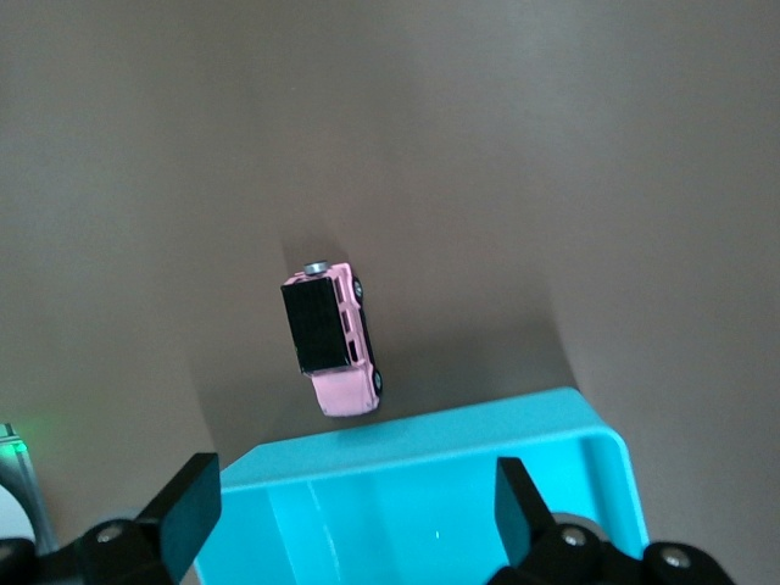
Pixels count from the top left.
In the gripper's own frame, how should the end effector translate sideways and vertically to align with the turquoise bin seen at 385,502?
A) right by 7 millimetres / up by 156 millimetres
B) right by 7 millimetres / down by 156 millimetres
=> B)
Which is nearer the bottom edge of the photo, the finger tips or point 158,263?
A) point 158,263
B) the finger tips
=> B)
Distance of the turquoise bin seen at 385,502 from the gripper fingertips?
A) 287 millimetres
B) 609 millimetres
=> A)
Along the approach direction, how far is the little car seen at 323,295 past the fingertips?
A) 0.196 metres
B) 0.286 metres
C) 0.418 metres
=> A)
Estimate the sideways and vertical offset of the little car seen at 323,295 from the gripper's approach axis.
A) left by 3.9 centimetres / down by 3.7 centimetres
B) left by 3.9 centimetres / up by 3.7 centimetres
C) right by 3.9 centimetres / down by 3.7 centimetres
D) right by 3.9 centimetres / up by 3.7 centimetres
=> B)
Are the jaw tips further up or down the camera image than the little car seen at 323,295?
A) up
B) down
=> B)
